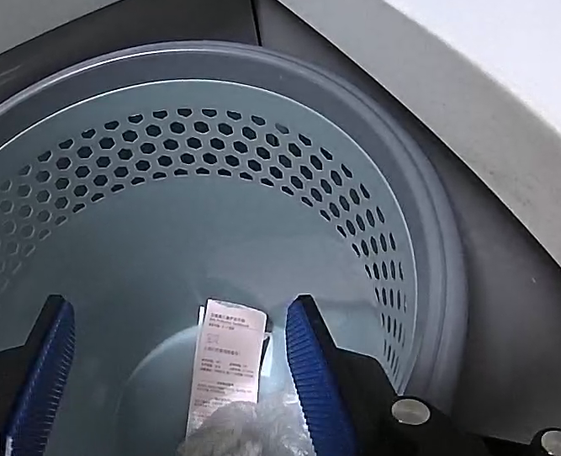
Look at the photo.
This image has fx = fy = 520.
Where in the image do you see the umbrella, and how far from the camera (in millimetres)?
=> I can't see the umbrella here.
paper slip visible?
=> Yes.
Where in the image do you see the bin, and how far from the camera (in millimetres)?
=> [177, 157], 306 mm
